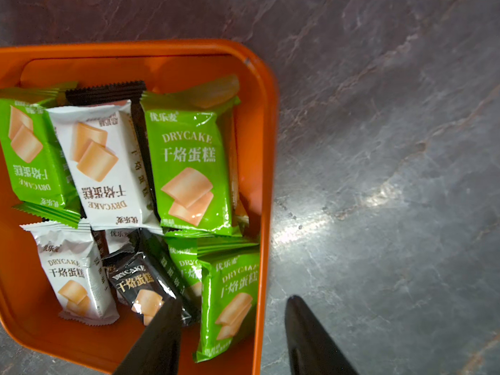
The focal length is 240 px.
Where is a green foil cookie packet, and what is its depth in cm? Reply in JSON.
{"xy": [190, 133], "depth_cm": 12.5}
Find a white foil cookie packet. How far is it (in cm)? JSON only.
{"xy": [67, 246], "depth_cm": 17.4}
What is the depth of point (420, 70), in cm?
11.9
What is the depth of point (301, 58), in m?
0.13
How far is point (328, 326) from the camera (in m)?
0.18
